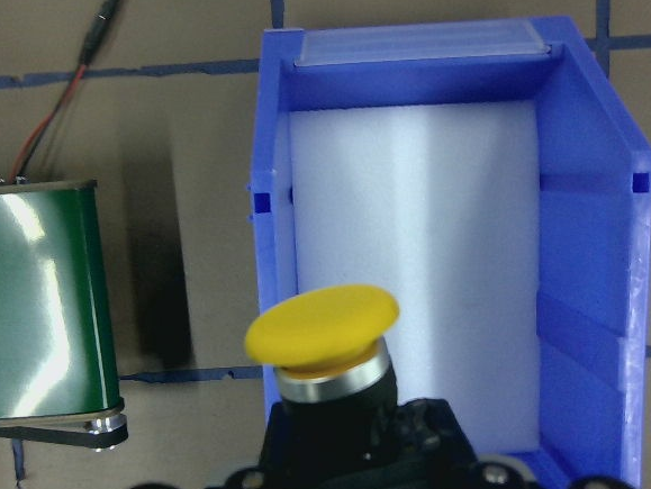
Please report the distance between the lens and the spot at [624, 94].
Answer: 391 millimetres
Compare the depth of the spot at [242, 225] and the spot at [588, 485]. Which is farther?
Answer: the spot at [242, 225]
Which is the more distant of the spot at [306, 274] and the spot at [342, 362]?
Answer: the spot at [306, 274]
